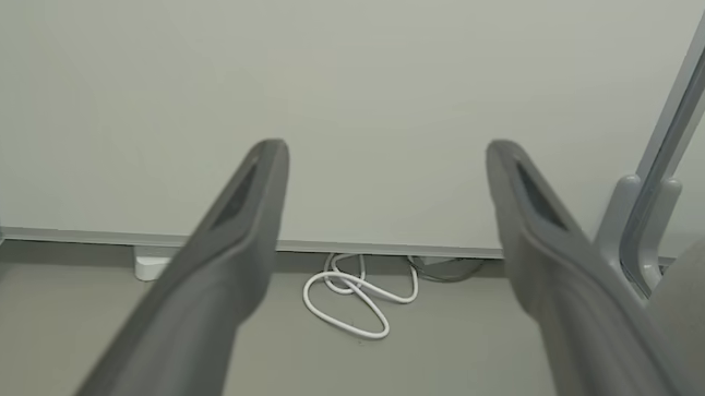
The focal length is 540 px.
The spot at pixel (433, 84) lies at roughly 28in from the camera.
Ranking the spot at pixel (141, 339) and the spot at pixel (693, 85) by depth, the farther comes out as the spot at pixel (693, 85).
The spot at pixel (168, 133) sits 29in from the camera.
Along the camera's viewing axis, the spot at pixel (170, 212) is 32in out.
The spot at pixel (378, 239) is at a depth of 34in.
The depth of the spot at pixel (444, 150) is 31in.
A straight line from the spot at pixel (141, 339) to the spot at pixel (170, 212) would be 30in long.
